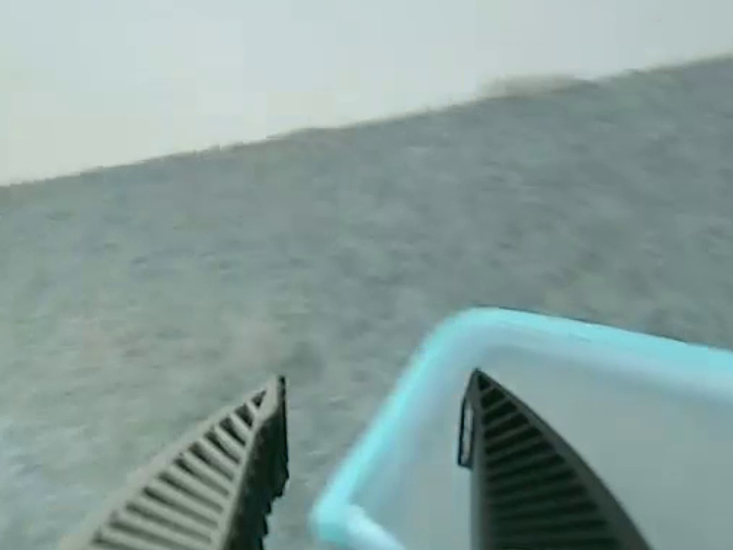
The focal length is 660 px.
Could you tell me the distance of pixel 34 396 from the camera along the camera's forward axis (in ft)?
1.042

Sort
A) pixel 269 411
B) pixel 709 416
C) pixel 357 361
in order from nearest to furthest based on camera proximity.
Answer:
pixel 269 411
pixel 709 416
pixel 357 361

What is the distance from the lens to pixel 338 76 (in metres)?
0.441

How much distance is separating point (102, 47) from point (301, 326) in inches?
9.90

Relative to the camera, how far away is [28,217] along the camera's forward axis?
448mm

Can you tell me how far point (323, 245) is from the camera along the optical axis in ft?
1.181

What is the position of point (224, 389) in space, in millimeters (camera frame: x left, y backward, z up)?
(64, -296, -52)

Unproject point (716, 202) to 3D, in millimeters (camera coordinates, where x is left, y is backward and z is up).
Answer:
(-172, -328, 35)

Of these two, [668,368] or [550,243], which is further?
[550,243]

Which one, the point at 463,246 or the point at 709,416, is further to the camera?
the point at 463,246

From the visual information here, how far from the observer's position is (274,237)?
1.223ft

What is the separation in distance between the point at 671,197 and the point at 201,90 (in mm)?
302

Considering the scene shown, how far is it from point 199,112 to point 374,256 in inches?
7.64

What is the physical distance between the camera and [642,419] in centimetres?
24.5

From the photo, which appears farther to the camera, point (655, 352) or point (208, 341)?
point (208, 341)

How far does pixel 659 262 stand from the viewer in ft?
0.993

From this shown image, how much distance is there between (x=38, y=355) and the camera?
339 millimetres

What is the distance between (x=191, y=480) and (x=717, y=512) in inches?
7.54

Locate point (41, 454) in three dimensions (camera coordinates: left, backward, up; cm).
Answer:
(14.5, -29.0, -8.0)

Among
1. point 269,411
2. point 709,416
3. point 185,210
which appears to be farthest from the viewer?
point 185,210

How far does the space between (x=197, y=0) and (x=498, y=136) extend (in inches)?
8.04

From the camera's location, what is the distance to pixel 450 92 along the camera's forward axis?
0.448 meters

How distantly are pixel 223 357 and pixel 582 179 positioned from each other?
21.4cm
